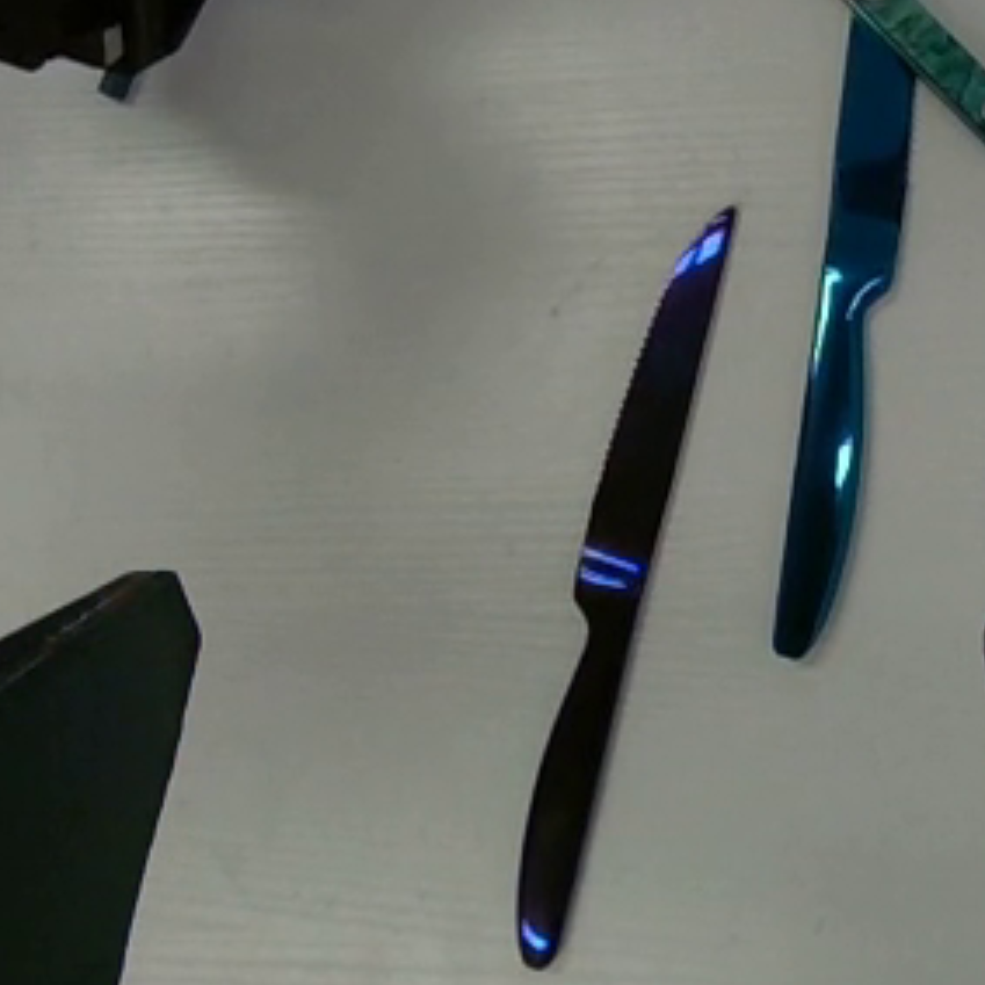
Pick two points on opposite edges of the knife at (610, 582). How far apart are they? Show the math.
True size ≈ 20.2 cm
Edge pixels: (522, 951), (693, 240)
Size in the image = √((693 - 522)² + (951 - 240)²) = 731 px
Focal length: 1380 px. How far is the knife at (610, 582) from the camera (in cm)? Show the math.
Distance from the camera = focal length · true size / size in the image = 1380 · 20.2 / 731 = 38.1 cm
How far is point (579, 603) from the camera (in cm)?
38.0
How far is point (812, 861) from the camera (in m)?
0.362
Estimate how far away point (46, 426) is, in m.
0.427
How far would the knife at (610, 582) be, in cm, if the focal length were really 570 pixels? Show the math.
Distance from the camera = focal length · true size / size in the image = 570 · 20.2 / 731 = 15.8 cm
